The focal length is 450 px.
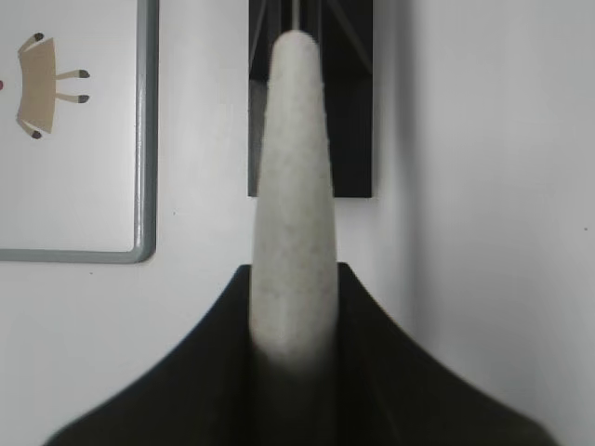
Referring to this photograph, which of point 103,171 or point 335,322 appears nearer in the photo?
point 335,322

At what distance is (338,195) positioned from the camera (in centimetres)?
28.4

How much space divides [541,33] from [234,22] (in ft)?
0.613

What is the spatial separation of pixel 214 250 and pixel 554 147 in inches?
8.59

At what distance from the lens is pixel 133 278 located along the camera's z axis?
298 mm

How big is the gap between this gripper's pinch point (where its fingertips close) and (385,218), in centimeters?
17.3

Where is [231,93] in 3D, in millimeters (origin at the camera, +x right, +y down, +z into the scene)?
(-43, -72, 291)

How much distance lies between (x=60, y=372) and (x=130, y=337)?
2.08 inches

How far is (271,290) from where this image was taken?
82 mm

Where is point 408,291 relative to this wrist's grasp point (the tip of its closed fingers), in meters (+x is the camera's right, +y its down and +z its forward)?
(0.069, 0.028, 0.163)

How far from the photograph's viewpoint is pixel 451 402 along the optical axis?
0.063m

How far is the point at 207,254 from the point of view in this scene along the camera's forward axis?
294mm

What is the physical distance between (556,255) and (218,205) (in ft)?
0.686

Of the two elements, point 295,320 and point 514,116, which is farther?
point 514,116

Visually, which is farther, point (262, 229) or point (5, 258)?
point (5, 258)

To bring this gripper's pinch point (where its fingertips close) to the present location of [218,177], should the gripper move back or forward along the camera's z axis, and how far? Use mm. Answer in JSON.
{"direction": "forward", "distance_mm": 172}

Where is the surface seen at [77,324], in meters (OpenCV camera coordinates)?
(-0.145, 0.078, 0.301)

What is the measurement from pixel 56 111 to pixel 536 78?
0.298 metres

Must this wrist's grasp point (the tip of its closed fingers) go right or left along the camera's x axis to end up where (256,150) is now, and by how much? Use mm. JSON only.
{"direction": "left", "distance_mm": 26}

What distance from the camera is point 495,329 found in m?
0.280

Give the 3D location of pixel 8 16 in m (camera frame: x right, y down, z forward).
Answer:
(-0.186, -0.121, 0.293)

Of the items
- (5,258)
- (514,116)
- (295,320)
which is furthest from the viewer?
(5,258)

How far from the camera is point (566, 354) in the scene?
0.909ft

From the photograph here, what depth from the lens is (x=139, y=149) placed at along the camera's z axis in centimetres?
28.9

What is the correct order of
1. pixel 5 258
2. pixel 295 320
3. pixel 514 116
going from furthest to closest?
pixel 5 258 → pixel 514 116 → pixel 295 320

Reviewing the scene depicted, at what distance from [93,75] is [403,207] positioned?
0.212m

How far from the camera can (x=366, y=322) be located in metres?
0.088
